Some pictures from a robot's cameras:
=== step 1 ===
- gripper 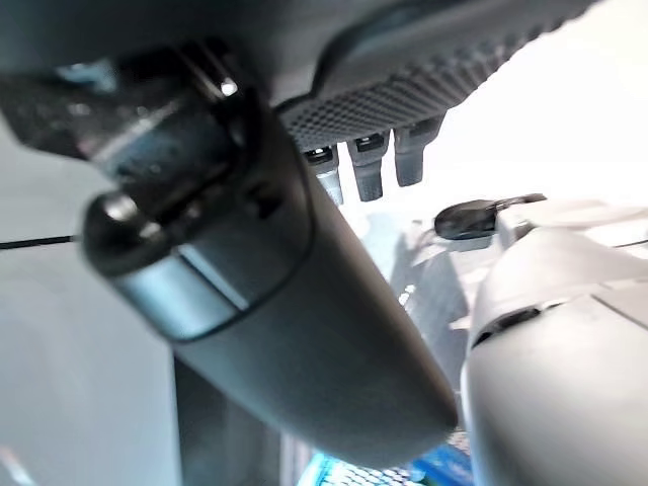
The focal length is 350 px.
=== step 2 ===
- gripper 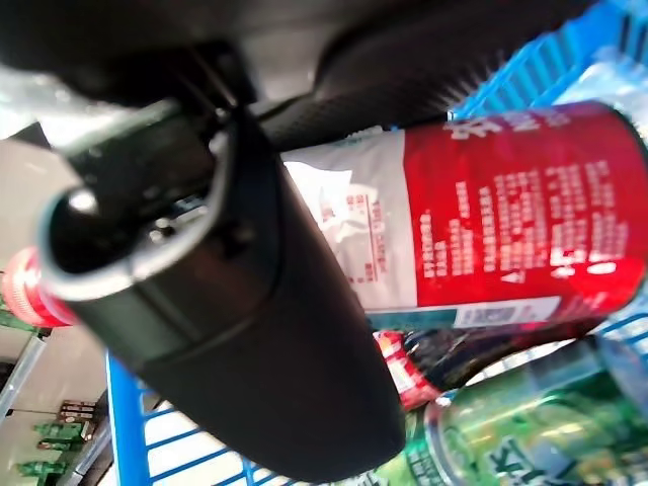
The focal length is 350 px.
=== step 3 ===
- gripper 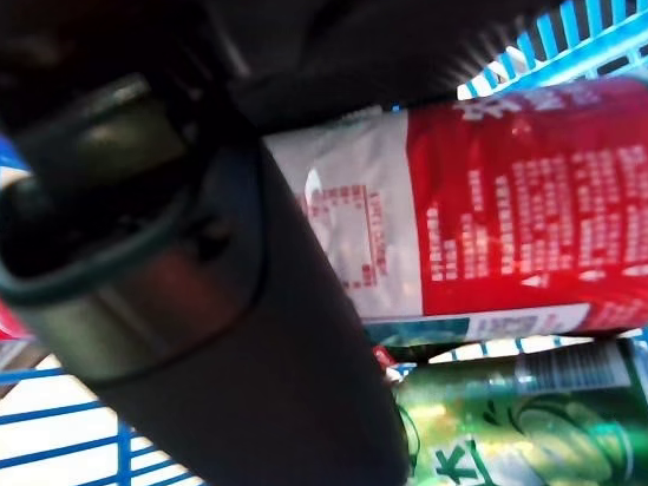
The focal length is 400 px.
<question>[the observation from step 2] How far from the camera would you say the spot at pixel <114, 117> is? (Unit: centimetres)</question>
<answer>5.3</answer>
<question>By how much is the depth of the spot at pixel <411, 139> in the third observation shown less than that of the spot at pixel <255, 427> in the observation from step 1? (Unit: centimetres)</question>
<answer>44.2</answer>
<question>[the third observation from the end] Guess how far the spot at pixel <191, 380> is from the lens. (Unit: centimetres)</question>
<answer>49.3</answer>
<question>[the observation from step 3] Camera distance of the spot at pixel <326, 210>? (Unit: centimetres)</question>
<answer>7.6</answer>
